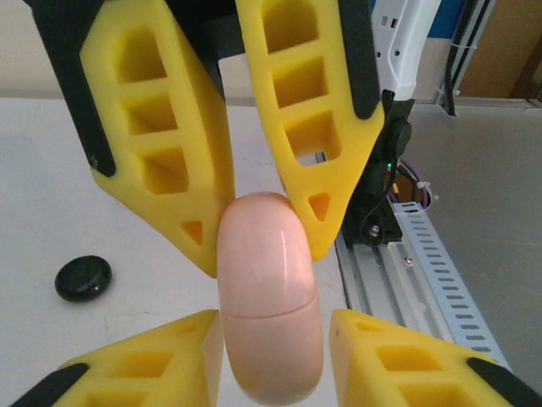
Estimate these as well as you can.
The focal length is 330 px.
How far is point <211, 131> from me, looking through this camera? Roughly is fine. The camera is 8 centimeters from point <211, 131>.
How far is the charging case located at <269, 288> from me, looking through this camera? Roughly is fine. The camera is 7 centimeters from the charging case located at <269, 288>.
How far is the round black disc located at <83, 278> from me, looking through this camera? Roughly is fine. The camera is 31 centimeters from the round black disc located at <83, 278>.
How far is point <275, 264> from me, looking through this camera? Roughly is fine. The camera is 7 centimeters from point <275, 264>.
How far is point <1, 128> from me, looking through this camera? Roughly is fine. The camera is 54 centimeters from point <1, 128>.
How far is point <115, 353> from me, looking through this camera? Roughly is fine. The camera is 7 centimeters from point <115, 353>.
